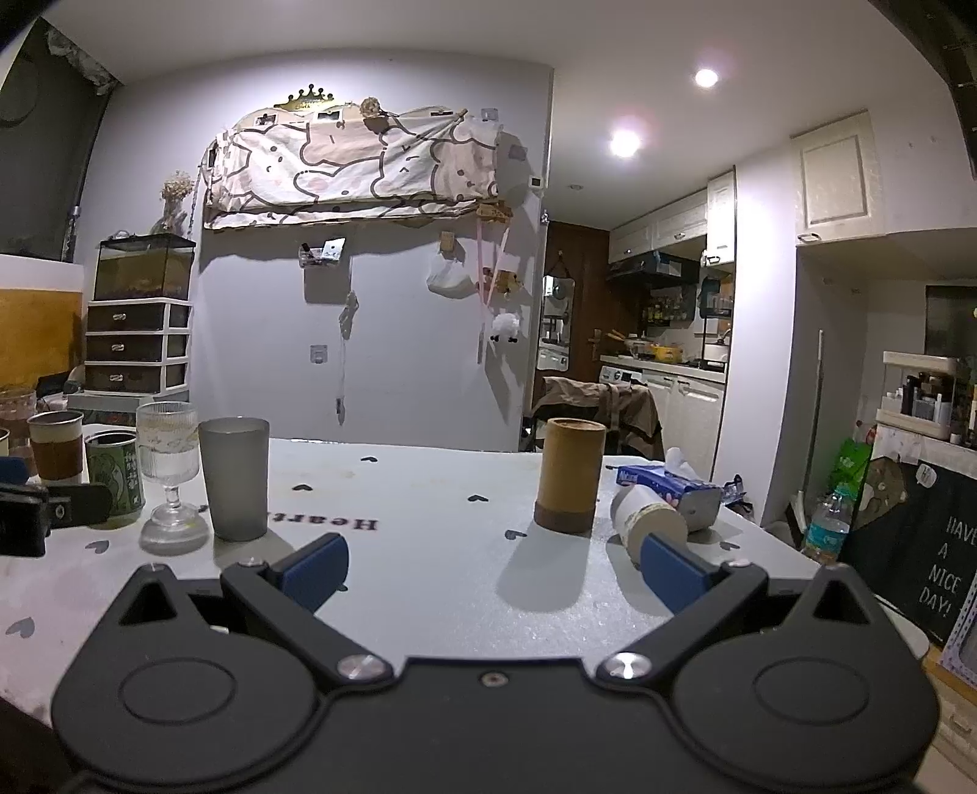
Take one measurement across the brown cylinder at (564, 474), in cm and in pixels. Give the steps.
Real size ≈ 6.6 cm
Edge pixels: (541, 471), (599, 479)
Size in pixels = sqrt((599 - 541)^2 + (479 - 471)^2) = 59 px
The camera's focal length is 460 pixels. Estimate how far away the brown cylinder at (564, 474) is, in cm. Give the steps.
Depth = focal length * real size / size in pixels = 460 * 6.6 / 59 = 51.5 cm
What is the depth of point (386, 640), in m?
0.281
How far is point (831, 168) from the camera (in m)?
1.127
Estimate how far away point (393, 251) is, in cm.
128.1
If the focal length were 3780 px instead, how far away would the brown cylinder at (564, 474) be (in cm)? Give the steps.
Depth = focal length * real size / size in pixels = 3780 * 6.6 / 59 = 422.8 cm
